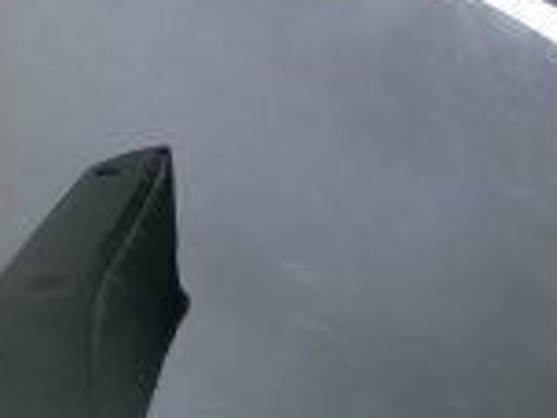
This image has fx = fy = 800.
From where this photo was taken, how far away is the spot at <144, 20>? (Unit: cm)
It's roughly 16 centimeters from the lens.
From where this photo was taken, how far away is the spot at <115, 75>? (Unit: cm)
It's roughly 16 centimeters from the lens.
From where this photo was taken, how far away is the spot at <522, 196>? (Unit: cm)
It's roughly 14 centimeters from the lens.
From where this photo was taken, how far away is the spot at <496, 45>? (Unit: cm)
It's roughly 14 centimeters from the lens.
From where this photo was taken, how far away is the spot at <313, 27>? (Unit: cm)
It's roughly 15 centimeters from the lens.
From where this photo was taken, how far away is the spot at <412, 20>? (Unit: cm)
It's roughly 14 centimeters from the lens.
